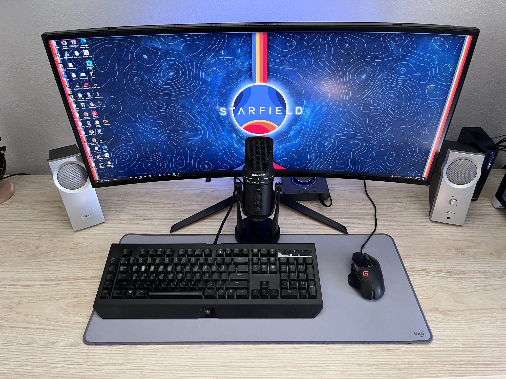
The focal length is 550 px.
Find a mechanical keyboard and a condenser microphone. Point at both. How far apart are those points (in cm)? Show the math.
Mechanical keyboard: pixel (210, 282), depth: about 113.9 cm
Condenser microphone: pixel (258, 177), depth: about 120.1 cm
Gap in the image plane: about 24.2 cm
Depth gap = 120.1 - 113.9 = 6.2 cm
Distance = sqrt(gap in the image plane^2 + depth gap^2) = sqrt(24.2^2 + 6.2^2) = 25.0 cm
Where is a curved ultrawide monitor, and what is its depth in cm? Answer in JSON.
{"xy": [261, 96], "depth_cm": 123.1}
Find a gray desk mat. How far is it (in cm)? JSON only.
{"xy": [320, 328], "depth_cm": 109.3}
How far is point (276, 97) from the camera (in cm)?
123.4
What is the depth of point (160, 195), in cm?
145.7
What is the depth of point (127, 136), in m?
1.264
